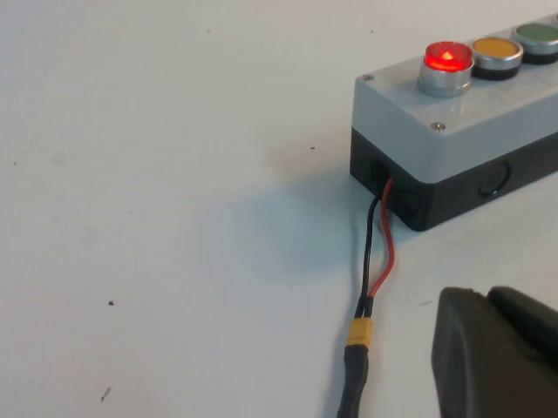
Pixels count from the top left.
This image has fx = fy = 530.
Estimate depth: the yellow connector at (358, 332). (Unit: cm) A rough figure will do. Say it as you would aloud.
Twenty-five centimetres.
I want to know how far the spot at (398, 114) is from the camera. (Unit: cm) A rough figure will do. Say it as you would aloud.
Twenty-seven centimetres.
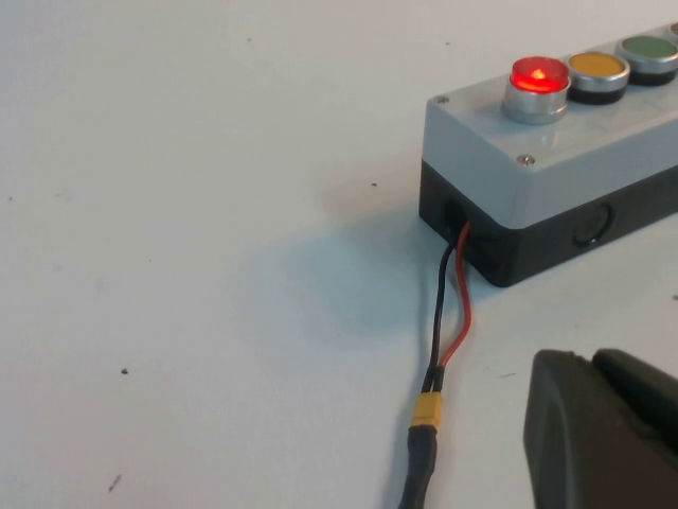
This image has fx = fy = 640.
Estimate depth: the yellow connector at (426, 407). (Unit: cm) A rough figure will do. Say it as you would aloud.
Twenty-five centimetres.
I want to know how far the spot at (461, 405) is from the camera. (Unit: cm) A rough figure will do. Say it as you would aloud.
Twenty-six centimetres.
